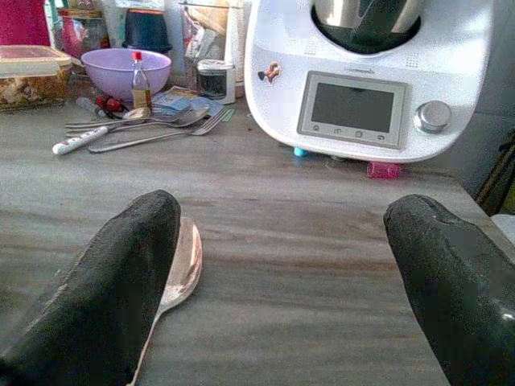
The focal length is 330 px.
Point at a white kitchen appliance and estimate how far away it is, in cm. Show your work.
Location: (397, 104)
Opposite edges: (245, 81), (482, 81)
Size in pixels = 482 - 245 = 237 px
True size ≈ 27.2 cm
Distance from the camera = focal length · true size / size in pixels = 330 · 27.2 / 237 = 37.9 cm
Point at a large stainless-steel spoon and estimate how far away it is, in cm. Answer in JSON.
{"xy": [187, 264], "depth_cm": 20.4}
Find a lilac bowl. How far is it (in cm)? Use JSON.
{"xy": [108, 70], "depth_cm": 47.5}
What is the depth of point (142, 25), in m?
0.583
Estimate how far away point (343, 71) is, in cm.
39.1
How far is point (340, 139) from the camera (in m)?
0.373
